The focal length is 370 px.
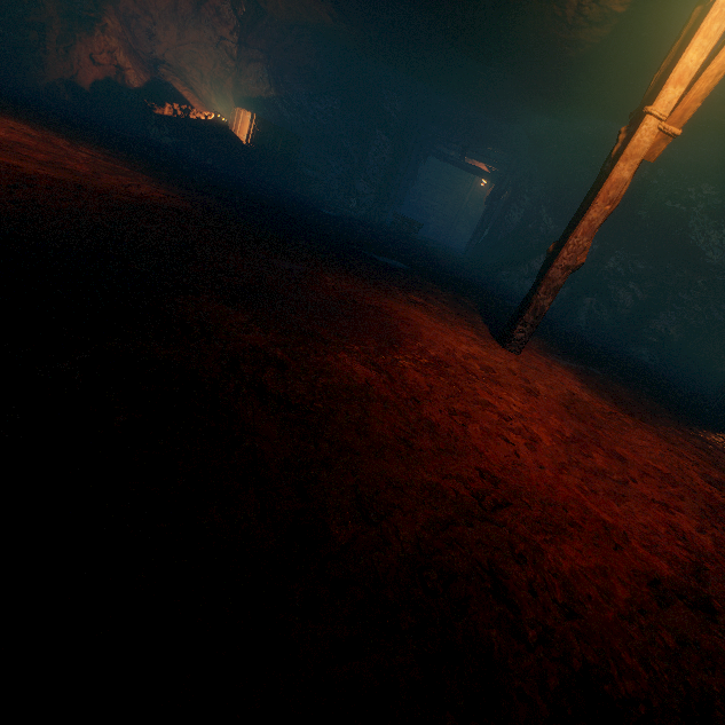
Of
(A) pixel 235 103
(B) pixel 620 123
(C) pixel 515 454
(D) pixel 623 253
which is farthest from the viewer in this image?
(A) pixel 235 103

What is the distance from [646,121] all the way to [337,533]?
5.09 m

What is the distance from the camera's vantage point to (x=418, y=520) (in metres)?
1.52

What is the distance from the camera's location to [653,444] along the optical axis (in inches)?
144

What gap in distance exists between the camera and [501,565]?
4.87 ft

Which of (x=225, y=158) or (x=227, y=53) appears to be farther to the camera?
(x=227, y=53)

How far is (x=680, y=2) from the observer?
201 inches

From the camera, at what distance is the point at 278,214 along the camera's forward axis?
286 inches

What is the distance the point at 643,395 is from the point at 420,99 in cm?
1365

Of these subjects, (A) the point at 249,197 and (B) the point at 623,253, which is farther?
(B) the point at 623,253

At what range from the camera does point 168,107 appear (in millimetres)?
11073

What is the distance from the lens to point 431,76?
11728mm

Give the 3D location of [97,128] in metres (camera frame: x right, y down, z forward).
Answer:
(-5.65, -4.98, 7.80)

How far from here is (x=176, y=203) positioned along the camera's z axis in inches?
184

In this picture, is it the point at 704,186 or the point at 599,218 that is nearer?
the point at 599,218

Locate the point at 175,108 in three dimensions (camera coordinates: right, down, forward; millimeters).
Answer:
(-5781, -7863, 11315)

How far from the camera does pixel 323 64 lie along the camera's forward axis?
45.6 ft

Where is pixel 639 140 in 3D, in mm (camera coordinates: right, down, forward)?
(2969, -2376, 3922)

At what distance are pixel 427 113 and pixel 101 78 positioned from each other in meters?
11.0

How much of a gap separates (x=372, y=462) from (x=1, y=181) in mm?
3486

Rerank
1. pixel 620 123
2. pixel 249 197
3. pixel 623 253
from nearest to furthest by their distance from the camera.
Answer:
pixel 249 197 < pixel 620 123 < pixel 623 253

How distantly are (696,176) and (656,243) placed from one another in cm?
185

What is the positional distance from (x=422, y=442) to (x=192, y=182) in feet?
23.5
